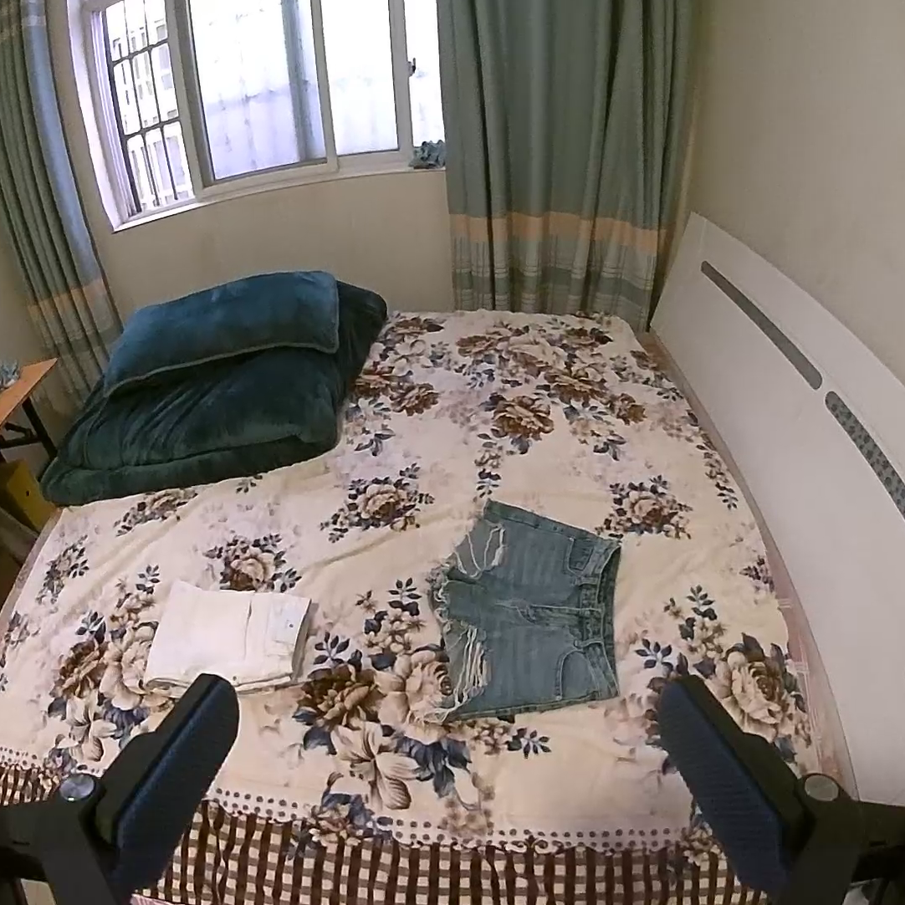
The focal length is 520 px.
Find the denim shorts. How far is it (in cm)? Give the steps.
Position in the image: (531, 613)
Edges: (439, 611), (612, 611)
Size in the image = 612 − 439 = 173 px
Actual size ≈ 30.4 cm
Distance from the camera = focal length × actual size / size in the image = 520 × 30.4 / 173 = 91.4 cm
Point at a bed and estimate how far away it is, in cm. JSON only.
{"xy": [360, 764], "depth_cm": 70.2}
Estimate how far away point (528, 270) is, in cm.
162.2
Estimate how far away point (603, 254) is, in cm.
157.8
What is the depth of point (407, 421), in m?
1.243
